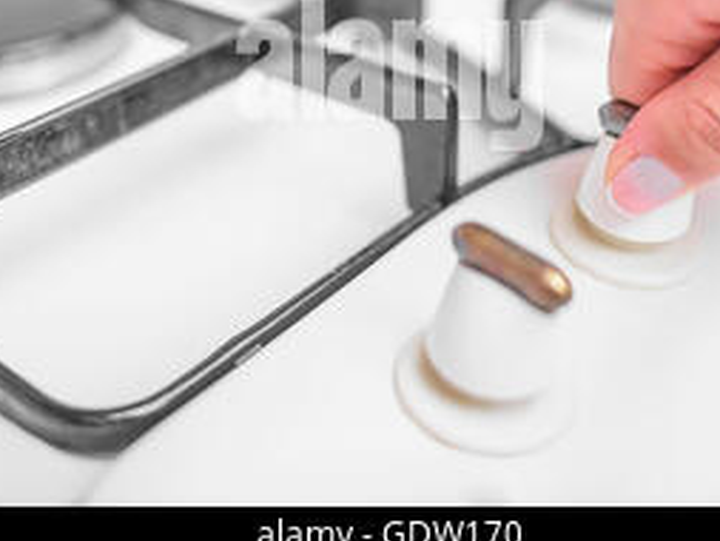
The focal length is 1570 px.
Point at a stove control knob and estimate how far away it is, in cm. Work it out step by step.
Pixel: (490, 351)
Edges: (476, 451), (507, 240)
Span in the image = sqrt((507 - 476)^2 + (451 - 240)^2) = 213 px
Physical span: about 4.8 cm
Distance from the camera = focal length * physical span / span in the image = 1570 * 4.8 / 213 = 35.4 cm
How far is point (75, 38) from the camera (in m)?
0.50
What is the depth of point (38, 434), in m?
0.37
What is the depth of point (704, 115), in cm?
39.1
